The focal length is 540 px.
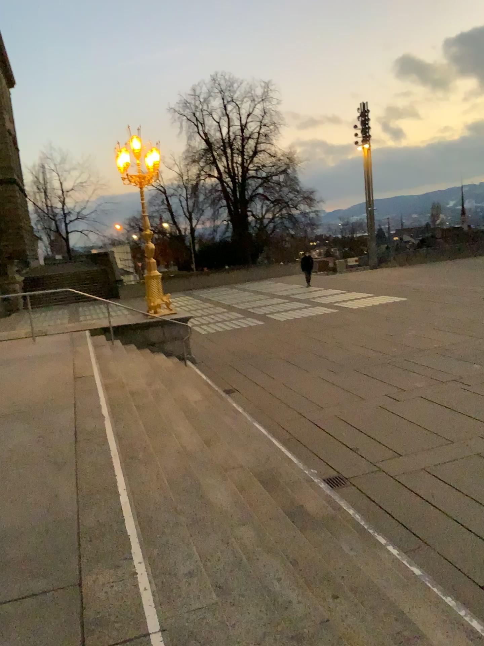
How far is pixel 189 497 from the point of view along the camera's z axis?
4016 millimetres

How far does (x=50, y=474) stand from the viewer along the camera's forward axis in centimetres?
403

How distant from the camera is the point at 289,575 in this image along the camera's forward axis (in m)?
3.37

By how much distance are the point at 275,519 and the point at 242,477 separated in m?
0.75

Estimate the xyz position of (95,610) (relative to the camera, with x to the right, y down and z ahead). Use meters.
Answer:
(-0.67, 1.36, 2.47)

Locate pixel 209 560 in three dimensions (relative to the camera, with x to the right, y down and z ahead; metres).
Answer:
(-0.19, 1.47, 3.23)

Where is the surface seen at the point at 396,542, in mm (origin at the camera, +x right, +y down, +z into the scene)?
(1309, 1913, 4531)

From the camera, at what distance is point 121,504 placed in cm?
352

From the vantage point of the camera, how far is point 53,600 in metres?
2.57

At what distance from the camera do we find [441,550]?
4.46 meters

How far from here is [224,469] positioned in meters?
4.89

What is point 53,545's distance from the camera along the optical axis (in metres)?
3.06

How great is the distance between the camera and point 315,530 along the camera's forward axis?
14.1 feet

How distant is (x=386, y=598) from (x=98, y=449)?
95.7 inches
